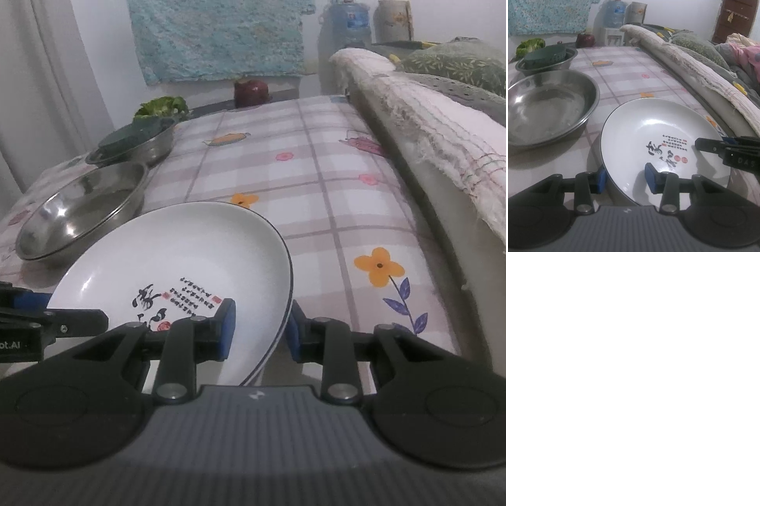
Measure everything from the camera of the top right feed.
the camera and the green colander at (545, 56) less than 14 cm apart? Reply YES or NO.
NO
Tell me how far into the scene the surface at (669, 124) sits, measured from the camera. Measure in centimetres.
approx. 22 cm
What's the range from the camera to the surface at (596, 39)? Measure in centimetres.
approx. 178 cm
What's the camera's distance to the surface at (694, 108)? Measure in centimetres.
approx. 30 cm
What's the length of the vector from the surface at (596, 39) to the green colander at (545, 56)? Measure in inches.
approx. 75 in
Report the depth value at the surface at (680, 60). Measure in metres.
approx. 0.43 m
